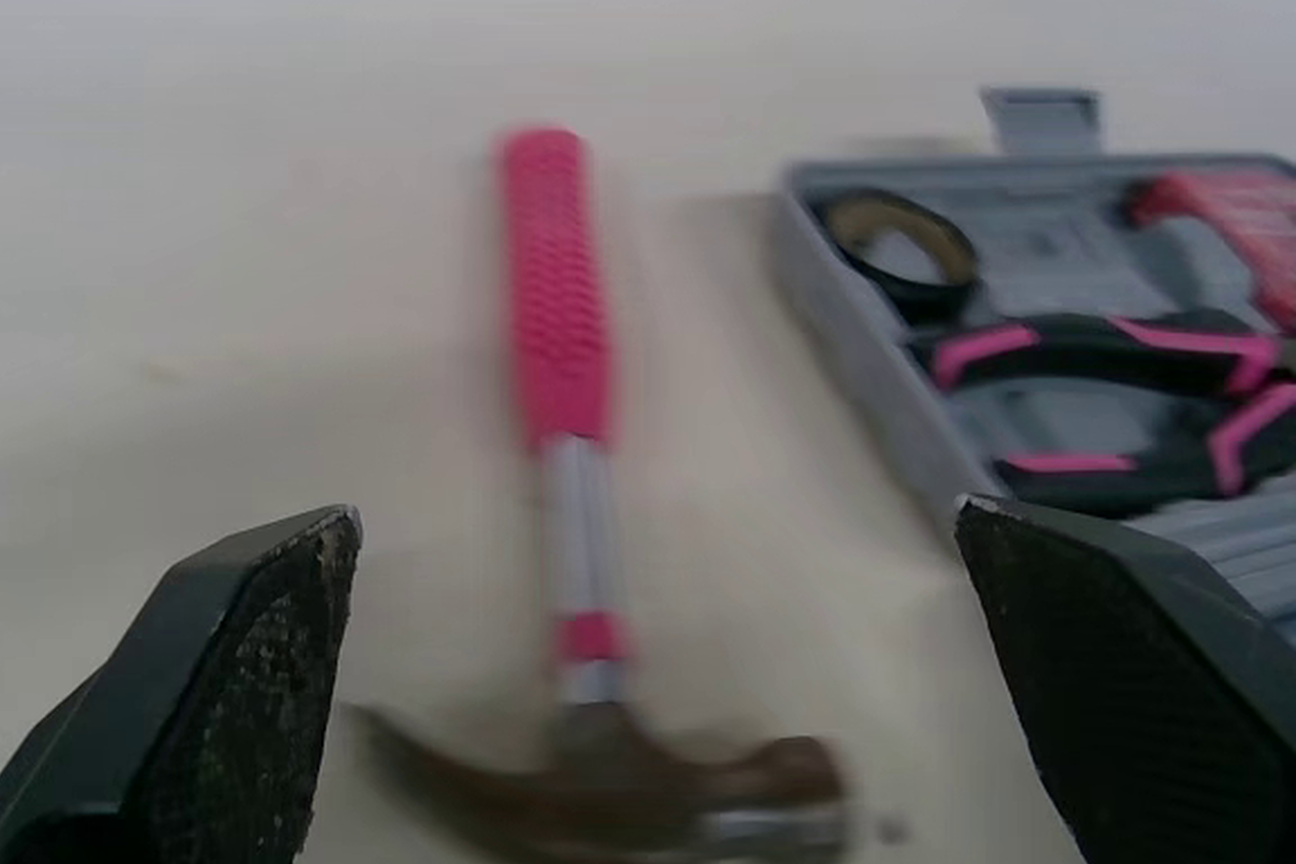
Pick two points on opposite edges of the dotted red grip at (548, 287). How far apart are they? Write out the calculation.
Real size ≈ 2.0 cm
Opposite edges: (511, 290), (599, 283)
Apparent size = √((599 - 511)² + (290 - 283)²) = 88 px
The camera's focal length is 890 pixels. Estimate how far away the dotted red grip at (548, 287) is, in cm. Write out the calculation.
Depth = focal length × real size / apparent size = 890 × 2.0 / 88 = 20.2 cm
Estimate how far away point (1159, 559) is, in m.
0.074
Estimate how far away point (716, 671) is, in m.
0.150
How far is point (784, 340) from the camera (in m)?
0.209
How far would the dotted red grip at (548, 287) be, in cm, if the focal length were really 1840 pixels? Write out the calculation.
Depth = focal length × real size / apparent size = 1840 × 2.0 / 88 = 41.8 cm
